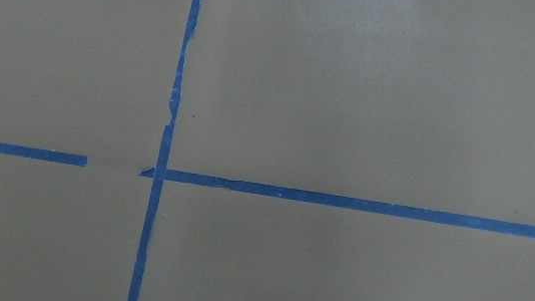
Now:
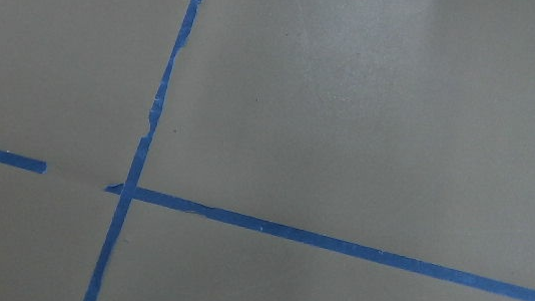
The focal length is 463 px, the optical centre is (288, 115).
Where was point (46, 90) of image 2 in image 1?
[77, 93]
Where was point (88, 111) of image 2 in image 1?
[116, 107]
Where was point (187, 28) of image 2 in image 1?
[193, 21]
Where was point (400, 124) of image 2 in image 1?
[398, 86]
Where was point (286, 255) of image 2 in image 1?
[304, 216]
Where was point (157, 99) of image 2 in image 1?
[175, 89]
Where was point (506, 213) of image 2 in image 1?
[506, 157]
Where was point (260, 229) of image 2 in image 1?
[279, 195]
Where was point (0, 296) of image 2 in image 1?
[64, 274]
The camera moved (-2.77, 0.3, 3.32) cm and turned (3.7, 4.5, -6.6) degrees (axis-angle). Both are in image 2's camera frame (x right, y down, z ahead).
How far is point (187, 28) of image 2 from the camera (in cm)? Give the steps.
Same point in image 1: (193, 21)
Lens distortion: small
Without the rotation = (193, 21) rotated by (-3.7, -4.5, 6.6) degrees = (166, 38)
Parallax in x = 166 - 187 = -21 px
Pixels from centre = 166 - 288 = -122 px
Depth = (focal length · move right - pixels from centre · move ahead) / parallax = (463 · (-2.77) - (-122) · 3.32) / (-21) = (-1282.51 - (-405.04)) / (-21) = -877.47 / (-21) = 41.8 cm
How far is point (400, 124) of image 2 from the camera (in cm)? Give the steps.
Same point in image 1: (398, 86)
Lens distortion: small
Without the rotation = (398, 86) rotated by (-3.7, -4.5, 6.6) degrees = (361, 127)
Parallax in x = 361 - 400 = -39 px
Pixels from centre = 361 - 288 = 73 px
Depth = (focal length · move right - pixels from centre · move ahead) / parallax = (463 · (-2.77) - 73 · 3.32) / (-39) = (-1282.51 - 242.36) / (-39) = -1524.87 / (-39) = 39.1 cm
